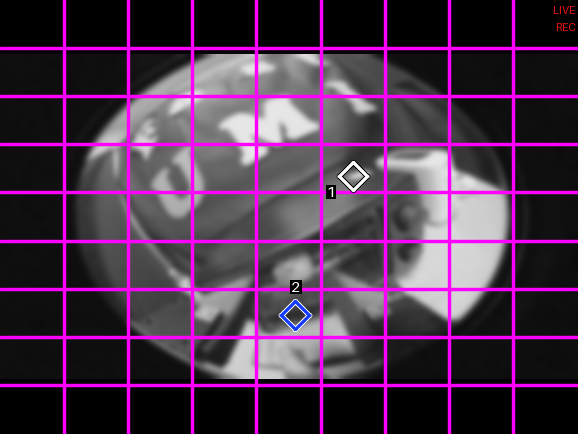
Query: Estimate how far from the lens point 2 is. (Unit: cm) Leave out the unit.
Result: 20.7
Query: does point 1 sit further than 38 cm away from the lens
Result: No
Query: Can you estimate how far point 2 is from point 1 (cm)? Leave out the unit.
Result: 27.7
